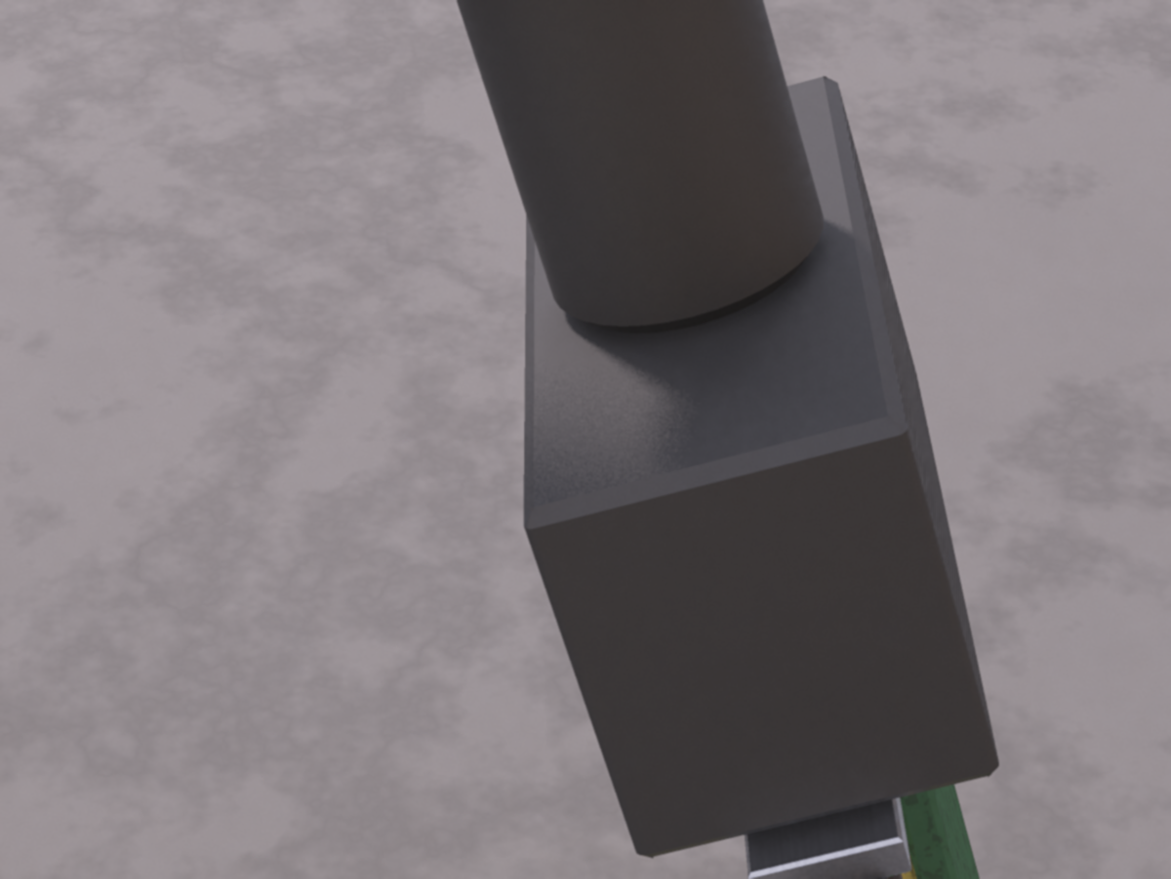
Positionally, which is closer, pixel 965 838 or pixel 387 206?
pixel 965 838

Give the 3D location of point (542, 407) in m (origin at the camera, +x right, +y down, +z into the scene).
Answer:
(-0.006, -0.004, 0.460)

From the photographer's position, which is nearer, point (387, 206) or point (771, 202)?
point (771, 202)

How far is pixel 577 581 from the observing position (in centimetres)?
44.0

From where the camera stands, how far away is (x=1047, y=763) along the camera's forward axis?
73.2cm

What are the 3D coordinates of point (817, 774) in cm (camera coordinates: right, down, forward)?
(3.2, 4.6, 45.5)

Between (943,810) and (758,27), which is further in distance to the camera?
(943,810)

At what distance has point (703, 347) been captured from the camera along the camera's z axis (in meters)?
0.46

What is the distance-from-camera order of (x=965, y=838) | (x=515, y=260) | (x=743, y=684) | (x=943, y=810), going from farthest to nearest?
(x=515, y=260), (x=965, y=838), (x=943, y=810), (x=743, y=684)

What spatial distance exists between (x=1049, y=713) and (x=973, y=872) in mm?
185

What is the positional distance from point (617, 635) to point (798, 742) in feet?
0.10

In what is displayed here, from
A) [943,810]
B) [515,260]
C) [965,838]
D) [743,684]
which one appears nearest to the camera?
[743,684]

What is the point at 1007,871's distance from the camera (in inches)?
27.81

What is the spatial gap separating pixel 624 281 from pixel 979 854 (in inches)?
11.10

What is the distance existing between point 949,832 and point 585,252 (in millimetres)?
118

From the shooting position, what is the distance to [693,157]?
0.45 m

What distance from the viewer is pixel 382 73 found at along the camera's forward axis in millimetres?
940

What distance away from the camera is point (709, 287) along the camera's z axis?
1.516 ft

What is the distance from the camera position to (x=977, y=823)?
2.353 ft

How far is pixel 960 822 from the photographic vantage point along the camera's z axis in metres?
0.56

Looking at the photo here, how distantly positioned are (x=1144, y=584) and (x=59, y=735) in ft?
0.83

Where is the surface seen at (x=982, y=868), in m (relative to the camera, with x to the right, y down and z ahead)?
(0.084, 0.091, 0.707)

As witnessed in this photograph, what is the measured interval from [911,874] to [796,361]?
0.318ft
